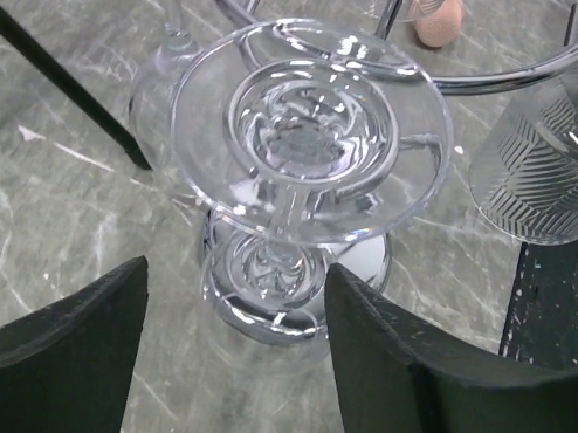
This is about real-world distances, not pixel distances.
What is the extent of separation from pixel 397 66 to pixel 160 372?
258mm

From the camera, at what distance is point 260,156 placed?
0.116 metres

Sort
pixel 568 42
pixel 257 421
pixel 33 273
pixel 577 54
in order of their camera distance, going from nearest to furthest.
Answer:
pixel 577 54, pixel 257 421, pixel 33 273, pixel 568 42

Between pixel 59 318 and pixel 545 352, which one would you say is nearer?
pixel 59 318

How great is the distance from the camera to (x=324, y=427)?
0.304 metres

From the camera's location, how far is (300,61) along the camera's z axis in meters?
0.125

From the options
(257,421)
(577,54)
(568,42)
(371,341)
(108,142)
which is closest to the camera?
(371,341)

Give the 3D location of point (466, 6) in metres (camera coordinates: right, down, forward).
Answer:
(0.205, -0.244, 0.546)

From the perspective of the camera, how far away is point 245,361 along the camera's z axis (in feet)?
1.037

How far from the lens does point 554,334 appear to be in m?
0.358

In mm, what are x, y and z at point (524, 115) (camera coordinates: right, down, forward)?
(99, -43, 200)

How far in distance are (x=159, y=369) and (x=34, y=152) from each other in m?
0.213

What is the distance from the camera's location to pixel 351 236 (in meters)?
0.112

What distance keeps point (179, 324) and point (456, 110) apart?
0.333 meters

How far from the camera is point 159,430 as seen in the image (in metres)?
0.287

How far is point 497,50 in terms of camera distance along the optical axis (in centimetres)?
51.4

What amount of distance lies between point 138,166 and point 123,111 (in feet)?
0.207

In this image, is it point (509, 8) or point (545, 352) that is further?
point (509, 8)

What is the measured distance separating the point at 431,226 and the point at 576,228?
16.6 cm

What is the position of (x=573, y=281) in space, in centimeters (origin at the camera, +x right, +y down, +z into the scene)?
(22.8, 5.2, 38.3)

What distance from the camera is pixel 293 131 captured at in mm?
121

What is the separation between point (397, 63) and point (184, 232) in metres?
0.262

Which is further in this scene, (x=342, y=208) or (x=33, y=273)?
(x=33, y=273)
